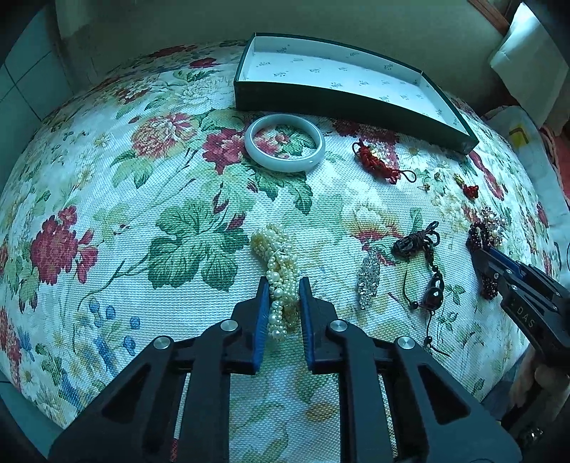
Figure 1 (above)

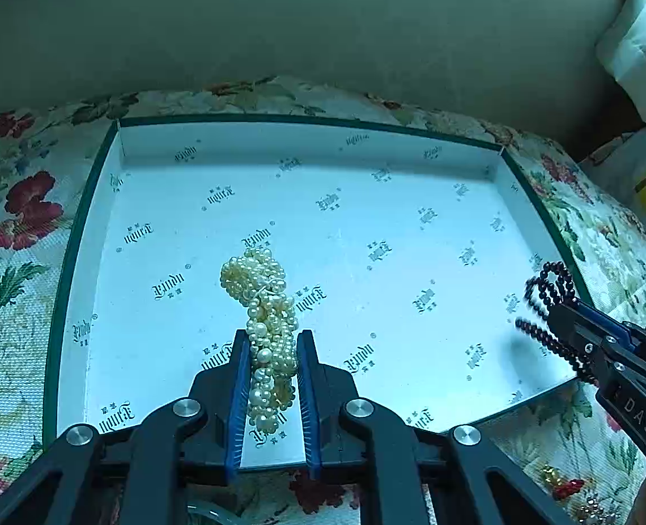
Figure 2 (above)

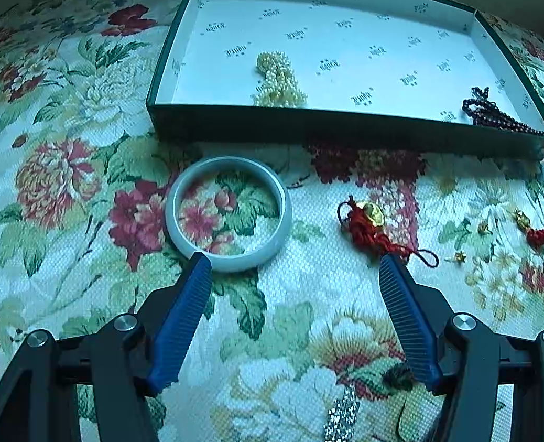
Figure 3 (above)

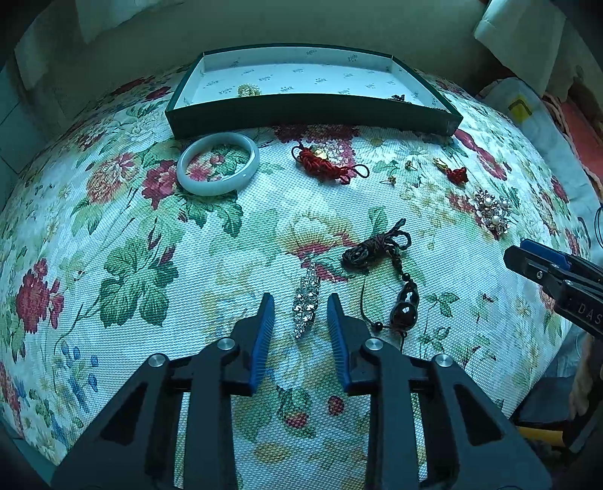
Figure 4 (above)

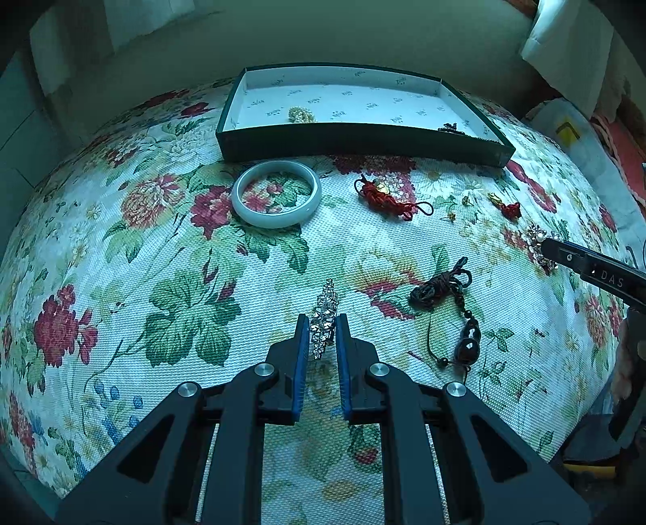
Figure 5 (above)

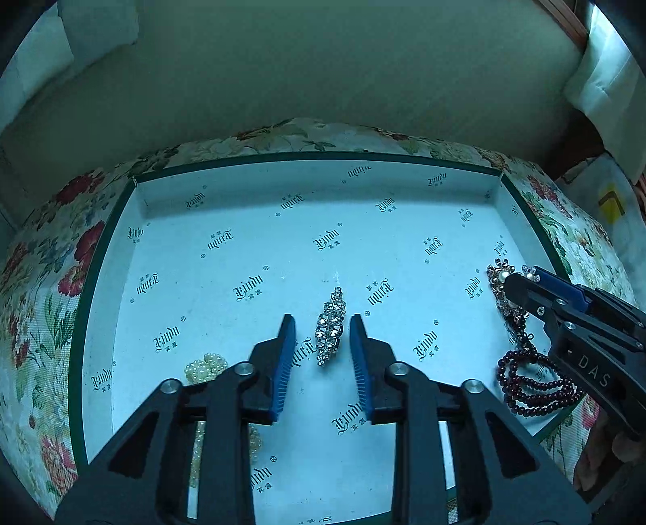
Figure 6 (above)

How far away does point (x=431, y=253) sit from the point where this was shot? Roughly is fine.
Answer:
167 millimetres
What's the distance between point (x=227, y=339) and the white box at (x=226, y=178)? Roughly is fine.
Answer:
112 millimetres
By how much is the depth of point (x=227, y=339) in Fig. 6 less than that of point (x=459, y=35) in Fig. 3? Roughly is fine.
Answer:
171 millimetres
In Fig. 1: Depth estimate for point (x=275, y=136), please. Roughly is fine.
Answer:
187 millimetres
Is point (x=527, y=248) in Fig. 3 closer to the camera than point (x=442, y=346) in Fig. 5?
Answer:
No
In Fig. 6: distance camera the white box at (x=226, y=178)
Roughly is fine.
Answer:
165 millimetres
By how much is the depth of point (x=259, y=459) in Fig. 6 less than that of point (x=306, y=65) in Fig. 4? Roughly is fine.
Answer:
201 millimetres
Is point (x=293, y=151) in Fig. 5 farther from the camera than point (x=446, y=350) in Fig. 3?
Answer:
Yes
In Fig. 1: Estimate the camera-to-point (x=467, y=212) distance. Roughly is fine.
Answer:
184 millimetres
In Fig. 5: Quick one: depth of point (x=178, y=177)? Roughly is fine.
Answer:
196 millimetres
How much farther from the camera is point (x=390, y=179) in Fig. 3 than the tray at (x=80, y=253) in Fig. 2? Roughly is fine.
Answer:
55 millimetres
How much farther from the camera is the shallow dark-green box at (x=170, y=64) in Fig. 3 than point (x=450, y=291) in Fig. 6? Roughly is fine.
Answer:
52 millimetres
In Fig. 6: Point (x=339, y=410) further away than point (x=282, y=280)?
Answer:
No
